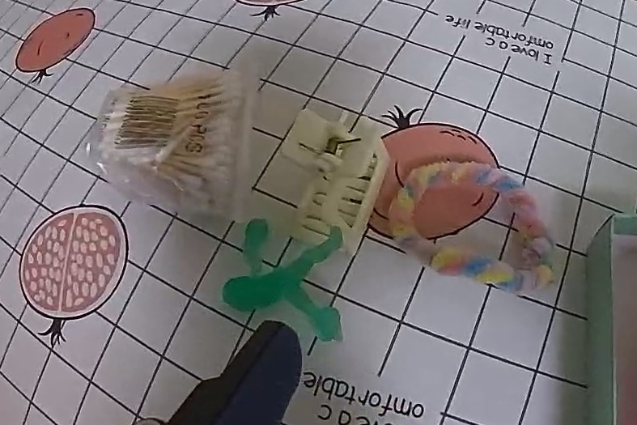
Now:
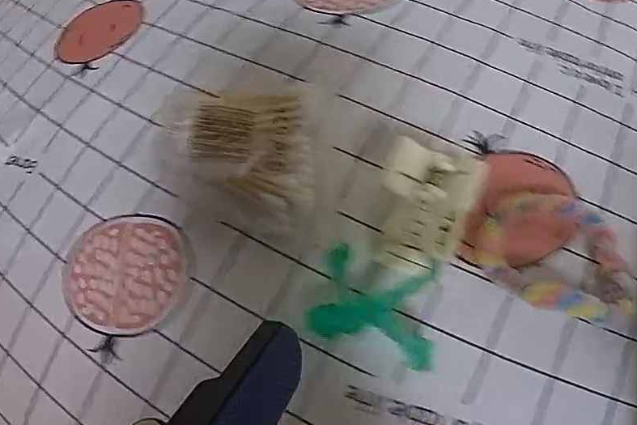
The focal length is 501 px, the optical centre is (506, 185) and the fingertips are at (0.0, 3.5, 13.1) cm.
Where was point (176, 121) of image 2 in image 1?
[109, 113]
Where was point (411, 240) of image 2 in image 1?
[314, 211]
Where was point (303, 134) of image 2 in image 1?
[223, 117]
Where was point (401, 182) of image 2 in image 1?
[299, 152]
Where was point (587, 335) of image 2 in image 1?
[502, 303]
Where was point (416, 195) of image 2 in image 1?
[314, 164]
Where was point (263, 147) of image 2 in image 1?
[185, 131]
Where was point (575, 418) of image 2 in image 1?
[493, 390]
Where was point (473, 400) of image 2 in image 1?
[385, 371]
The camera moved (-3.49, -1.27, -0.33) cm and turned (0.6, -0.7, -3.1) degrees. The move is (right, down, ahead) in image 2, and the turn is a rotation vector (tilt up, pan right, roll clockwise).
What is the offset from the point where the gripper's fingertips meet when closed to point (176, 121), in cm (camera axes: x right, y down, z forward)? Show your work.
Match in image 1: (109, 113)
Lens distortion: too large to triangulate
Depth by eye ≈ 17.2 cm
Right of the camera ≈ -13.6 cm
Down from the camera ≈ -2.6 cm
Offset = (right, down, depth) - fingertips = (-13.6, -2.6, 17.2) - (0.0, 3.5, 13.1) = (-13.6, -6.1, 4.1) cm
If I closed now, would that point be between the fingertips? no
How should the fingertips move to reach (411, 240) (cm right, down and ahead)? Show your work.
Match in image 1: (314, 211)
Lens distortion: too large to triangulate
Depth by eye ≈ 19.1 cm
Right of the camera = (x - centre x) × depth / focal length = (411 - 506) × 19.1 / 501 = -3.6 cm
Down from the camera = (y - centre y) × depth / focal length = (240 - 185) × 19.1 / 501 = 2.1 cm
Offset = (right, down, depth) - fingertips = (-3.6, 2.1, 19.1) - (0.0, 3.5, 13.1) = (-3.6, -1.4, 6.0) cm
If I closed now, would that point be between the fingertips? no
